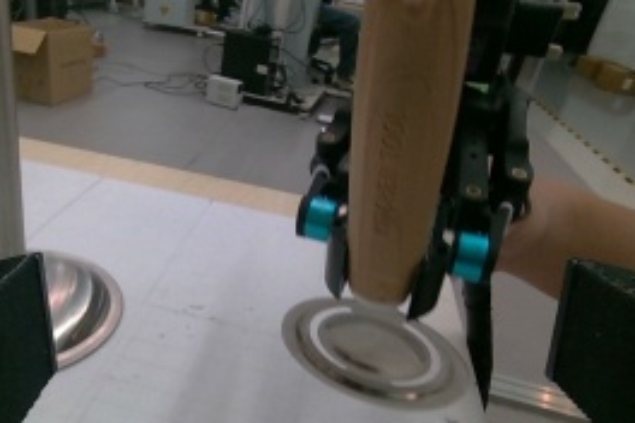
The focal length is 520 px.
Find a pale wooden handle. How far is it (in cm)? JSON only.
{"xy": [414, 27], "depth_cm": 11.0}
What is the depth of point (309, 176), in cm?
229.1
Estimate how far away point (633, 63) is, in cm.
479.8
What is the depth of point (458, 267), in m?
0.17
